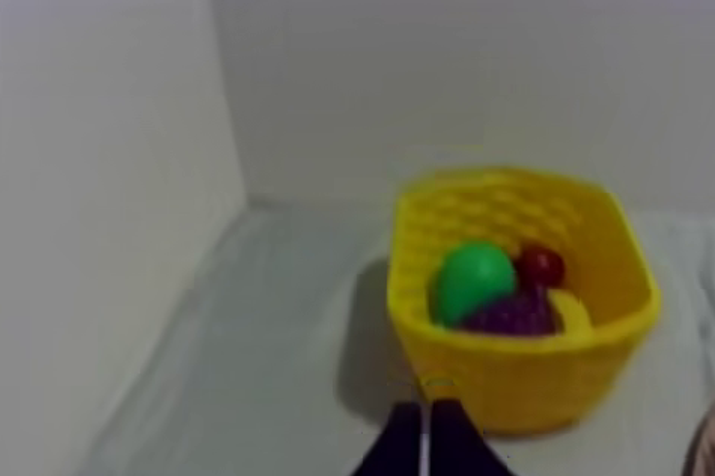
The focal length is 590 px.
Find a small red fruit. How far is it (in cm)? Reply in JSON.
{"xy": [539, 264], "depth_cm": 53.1}
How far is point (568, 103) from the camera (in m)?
0.627
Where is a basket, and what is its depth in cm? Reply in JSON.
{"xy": [529, 381], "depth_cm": 38.3}
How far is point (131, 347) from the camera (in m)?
0.533
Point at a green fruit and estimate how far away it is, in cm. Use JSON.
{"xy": [476, 280], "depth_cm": 50.0}
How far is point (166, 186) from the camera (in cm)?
57.8
